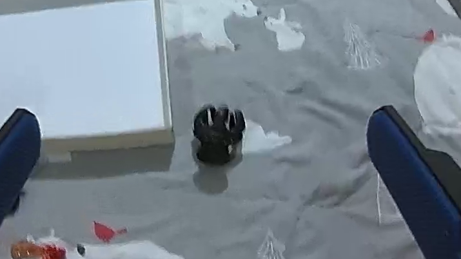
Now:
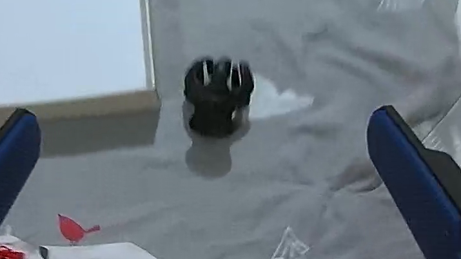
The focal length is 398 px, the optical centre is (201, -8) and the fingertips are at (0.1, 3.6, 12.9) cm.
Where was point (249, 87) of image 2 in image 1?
[241, 128]
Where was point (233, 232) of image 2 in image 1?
[228, 234]
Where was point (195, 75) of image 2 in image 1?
[201, 119]
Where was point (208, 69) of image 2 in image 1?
[211, 114]
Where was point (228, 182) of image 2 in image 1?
[225, 198]
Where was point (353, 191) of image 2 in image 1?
[321, 206]
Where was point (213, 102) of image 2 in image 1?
[214, 138]
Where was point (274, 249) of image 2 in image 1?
[259, 248]
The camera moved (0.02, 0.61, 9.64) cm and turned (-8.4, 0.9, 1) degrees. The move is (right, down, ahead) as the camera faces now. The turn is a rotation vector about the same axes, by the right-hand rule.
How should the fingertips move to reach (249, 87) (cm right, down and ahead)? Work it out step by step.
In image 1: (241, 128)
Lens distortion: too large to triangulate
Estimated depth ≈ 25.9 cm
Right of the camera ≈ 3.2 cm
Down from the camera ≈ 6.4 cm
From the fingertips = (right, down, depth) - fingertips = (3.2, 6.4, 25.9) - (0.1, 3.6, 12.9) = (3.1, 2.8, 13.0) cm
If I closed now, would that point be between the fingertips? no
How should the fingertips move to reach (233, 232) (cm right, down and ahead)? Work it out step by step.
In image 1: (228, 234)
Lens distortion: too large to triangulate
Estimated depth ≈ 21.9 cm
Right of the camera ≈ 2.1 cm
Down from the camera ≈ 15.2 cm
From the fingertips = (right, down, depth) - fingertips = (2.1, 15.2, 21.9) - (0.1, 3.6, 12.9) = (2.0, 11.6, 9.0) cm
If I closed now, would that point be between the fingertips? no
